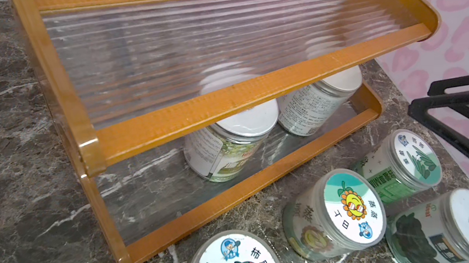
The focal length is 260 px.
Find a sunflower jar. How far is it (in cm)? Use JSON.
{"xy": [333, 219], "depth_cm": 27.2}
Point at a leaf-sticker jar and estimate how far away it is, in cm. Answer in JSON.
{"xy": [401, 169], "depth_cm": 34.5}
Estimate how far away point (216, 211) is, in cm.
30.3
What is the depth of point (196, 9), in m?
0.246
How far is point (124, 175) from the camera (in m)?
0.313
